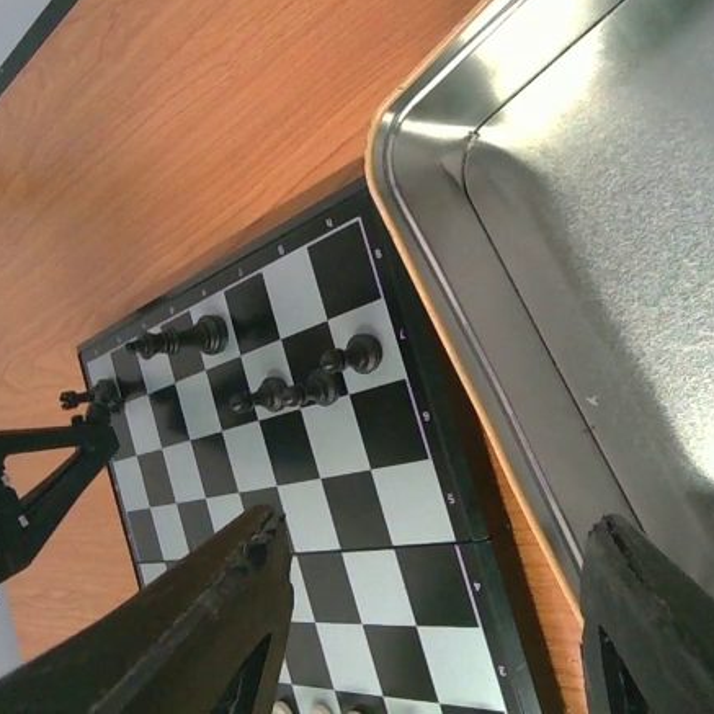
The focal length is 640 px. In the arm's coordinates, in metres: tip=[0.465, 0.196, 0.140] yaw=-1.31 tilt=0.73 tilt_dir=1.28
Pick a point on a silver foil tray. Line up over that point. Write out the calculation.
Silver foil tray: pixel (665, 187)
Where the gripper would land: (695, 382)
Offset right in the picture ≈ -0.010 m
Offset up in the picture ≈ 0.059 m
Picture right, in the arm's axes = (cos(yaw), sin(yaw)) = (cos(-1.31), sin(-1.31)) = (0.258, -0.966)
Picture up, in the arm's axes = (-sin(yaw), cos(yaw)) = (0.966, 0.258)
Move = offset right * picture right + offset up * picture up = -0.010 * (0.258, -0.966) + 0.059 * (0.966, 0.258) = (0.054, 0.025) m
Goal = tip + move = (0.465, 0.196) + (0.054, 0.025) = (0.519, 0.221) m
Distance to move = sqrt(0.054^2 + 0.025^2) = 0.060 m
Lined up before the move (within 0.02 m)? 0.060 >= 0.02, so no
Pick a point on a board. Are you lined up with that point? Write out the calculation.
Board: pixel (404, 628)
Where the gripper would land: (695, 382)
Offset right in the picture ≈ -0.104 m
Offset up in the picture ≈ -0.112 m
Picture right, in the arm's axes = (cos(yaw), sin(yaw)) = (cos(-1.31), sin(-1.31)) = (0.258, -0.966)
Picture up, in the arm's axes = (-sin(yaw), cos(yaw)) = (0.966, 0.258)
Move = offset right * picture right + offset up * picture up = -0.104 * (0.258, -0.966) + (-0.112) * (0.966, 0.258) = (-0.135, 0.072) m
Goal = tip + move = (0.465, 0.196) + (-0.135, 0.072) = (0.330, 0.268) m
Distance to move = sqrt((-0.135)^2 + 0.072^2) = 0.153 m
Lined up (within 0.02 m)? 0.153 >= 0.02, so no
